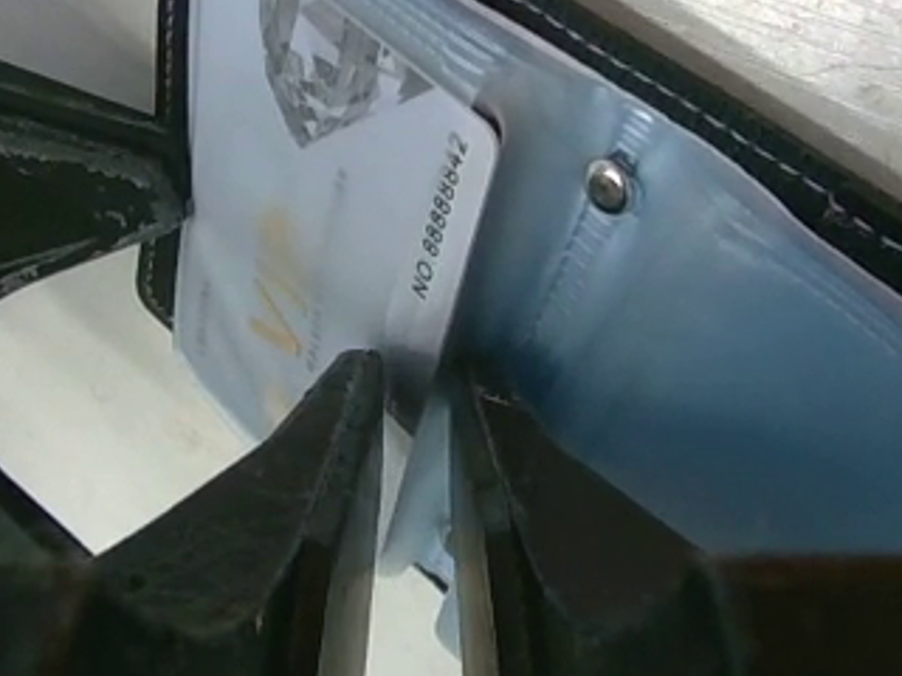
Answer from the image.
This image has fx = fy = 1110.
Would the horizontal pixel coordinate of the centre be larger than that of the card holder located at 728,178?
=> No
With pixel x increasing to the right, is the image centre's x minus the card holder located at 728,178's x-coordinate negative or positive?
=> Negative
